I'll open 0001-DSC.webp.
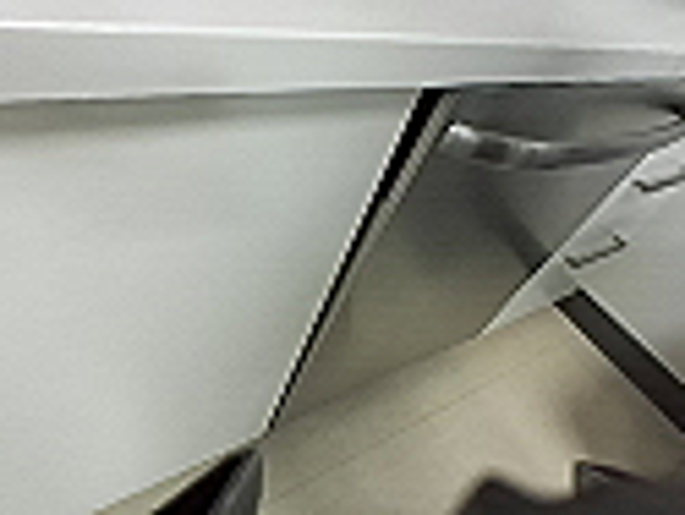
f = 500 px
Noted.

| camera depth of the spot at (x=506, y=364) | 140.8 cm |
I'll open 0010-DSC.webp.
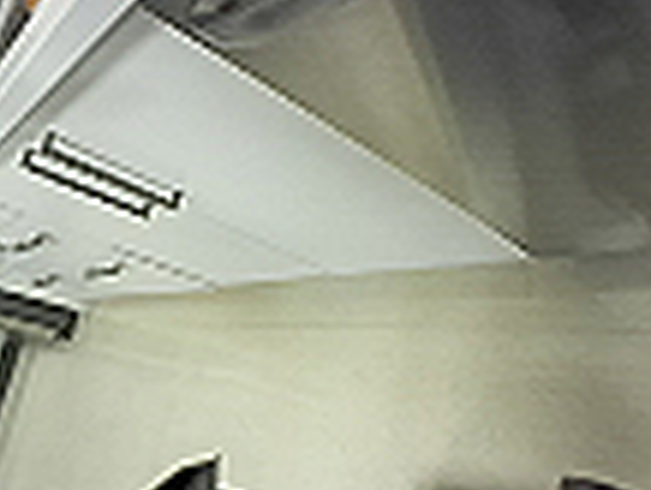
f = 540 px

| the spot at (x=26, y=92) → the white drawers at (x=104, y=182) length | 25.0 cm |
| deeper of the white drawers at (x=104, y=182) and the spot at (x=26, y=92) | The white drawers at (x=104, y=182) |
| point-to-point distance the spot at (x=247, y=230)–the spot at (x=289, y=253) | 13.5 cm |
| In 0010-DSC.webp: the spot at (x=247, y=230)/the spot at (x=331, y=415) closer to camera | The spot at (x=247, y=230) |
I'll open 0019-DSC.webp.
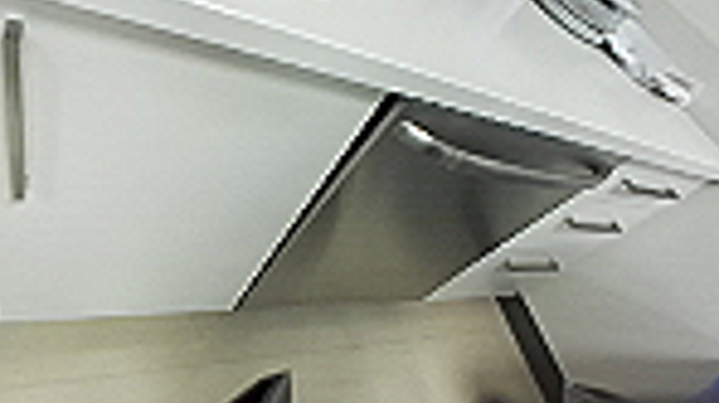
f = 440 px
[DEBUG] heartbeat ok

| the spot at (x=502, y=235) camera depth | 113.4 cm |
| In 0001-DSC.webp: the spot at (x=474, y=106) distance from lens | 46.6 cm |
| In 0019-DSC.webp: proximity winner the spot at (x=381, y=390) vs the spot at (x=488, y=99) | The spot at (x=488, y=99) |
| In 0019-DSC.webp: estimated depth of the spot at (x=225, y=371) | 109.2 cm |
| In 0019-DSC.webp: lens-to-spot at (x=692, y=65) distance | 125.3 cm |
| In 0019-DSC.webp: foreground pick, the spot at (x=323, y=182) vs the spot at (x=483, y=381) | The spot at (x=323, y=182) |
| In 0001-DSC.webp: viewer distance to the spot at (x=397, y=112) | 45.2 cm |
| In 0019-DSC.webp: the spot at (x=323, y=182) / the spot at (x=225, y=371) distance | 63.2 cm |
